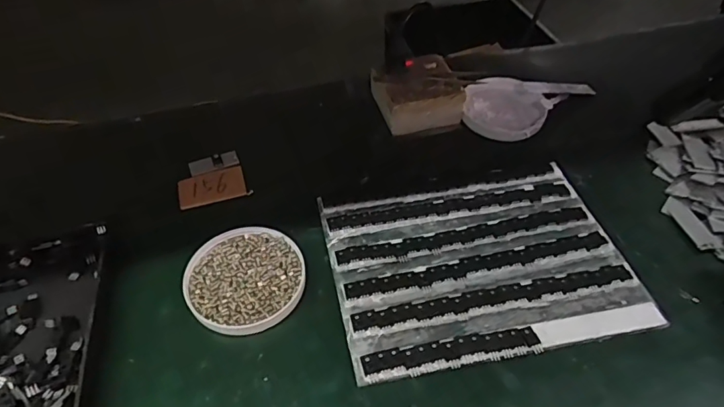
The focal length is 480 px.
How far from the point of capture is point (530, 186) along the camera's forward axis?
18.63 inches

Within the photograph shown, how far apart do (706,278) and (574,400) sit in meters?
0.174

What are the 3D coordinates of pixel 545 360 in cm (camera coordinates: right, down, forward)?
(13.5, 11.6, 35.4)

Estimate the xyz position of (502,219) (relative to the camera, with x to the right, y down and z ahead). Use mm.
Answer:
(130, 15, 444)

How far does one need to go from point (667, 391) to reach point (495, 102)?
0.350 m

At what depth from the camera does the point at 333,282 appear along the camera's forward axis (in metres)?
0.405

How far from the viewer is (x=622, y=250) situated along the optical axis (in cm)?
42.9

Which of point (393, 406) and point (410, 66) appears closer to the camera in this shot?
point (393, 406)

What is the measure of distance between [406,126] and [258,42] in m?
1.605

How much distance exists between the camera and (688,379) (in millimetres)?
350

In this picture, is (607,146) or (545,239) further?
(607,146)

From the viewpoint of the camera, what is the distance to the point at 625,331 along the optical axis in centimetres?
36.5

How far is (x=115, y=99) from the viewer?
722 mm

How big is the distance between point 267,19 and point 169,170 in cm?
184.2

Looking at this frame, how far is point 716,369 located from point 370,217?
290 millimetres

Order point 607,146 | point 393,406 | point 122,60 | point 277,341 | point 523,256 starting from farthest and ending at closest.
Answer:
point 122,60
point 607,146
point 523,256
point 277,341
point 393,406

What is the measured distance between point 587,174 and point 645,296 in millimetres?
145

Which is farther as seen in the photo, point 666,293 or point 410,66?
point 410,66

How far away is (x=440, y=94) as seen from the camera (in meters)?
0.533

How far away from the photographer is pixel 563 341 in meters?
0.361

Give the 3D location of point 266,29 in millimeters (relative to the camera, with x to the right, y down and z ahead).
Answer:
(-407, -739, 2039)

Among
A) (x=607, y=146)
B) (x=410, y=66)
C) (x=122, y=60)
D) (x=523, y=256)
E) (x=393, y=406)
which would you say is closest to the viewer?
(x=393, y=406)

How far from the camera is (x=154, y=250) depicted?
1.435ft
